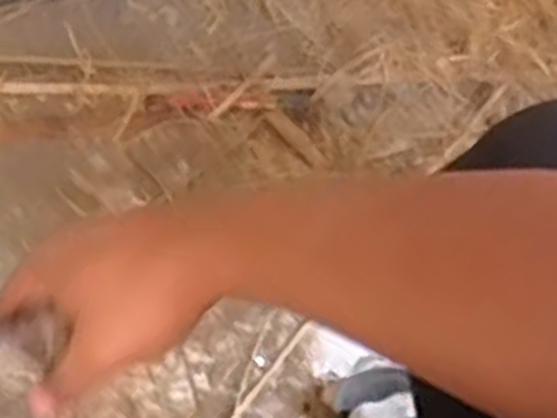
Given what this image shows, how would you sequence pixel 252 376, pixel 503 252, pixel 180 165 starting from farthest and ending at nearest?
1. pixel 180 165
2. pixel 252 376
3. pixel 503 252

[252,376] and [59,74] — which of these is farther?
[59,74]

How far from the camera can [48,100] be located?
0.939 m

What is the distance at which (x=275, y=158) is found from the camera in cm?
91.0

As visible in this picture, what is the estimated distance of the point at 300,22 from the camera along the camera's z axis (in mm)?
976

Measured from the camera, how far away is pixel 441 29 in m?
0.934

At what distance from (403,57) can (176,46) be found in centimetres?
23.2

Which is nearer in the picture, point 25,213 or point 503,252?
point 503,252

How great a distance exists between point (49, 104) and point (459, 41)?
16.25 inches

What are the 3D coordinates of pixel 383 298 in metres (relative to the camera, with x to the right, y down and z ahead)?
(0.043, 0.037, 0.387)

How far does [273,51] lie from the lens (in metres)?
0.944

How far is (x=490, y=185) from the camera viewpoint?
37.0 cm

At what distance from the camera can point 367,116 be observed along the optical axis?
3.087 ft

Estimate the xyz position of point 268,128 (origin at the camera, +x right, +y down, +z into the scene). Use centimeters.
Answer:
(-0.9, -7.9, 92.1)

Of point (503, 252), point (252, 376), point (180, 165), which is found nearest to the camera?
point (503, 252)

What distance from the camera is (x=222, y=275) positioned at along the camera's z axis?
0.405 meters

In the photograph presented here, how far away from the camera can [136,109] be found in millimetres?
933

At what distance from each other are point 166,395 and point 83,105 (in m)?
0.310

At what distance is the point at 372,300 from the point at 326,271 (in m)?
0.022

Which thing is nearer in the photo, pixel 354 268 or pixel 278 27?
pixel 354 268

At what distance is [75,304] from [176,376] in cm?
41.6

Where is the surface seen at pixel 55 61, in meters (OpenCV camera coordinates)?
(-0.229, -0.151, 0.951)

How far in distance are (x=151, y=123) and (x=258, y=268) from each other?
55.1 cm
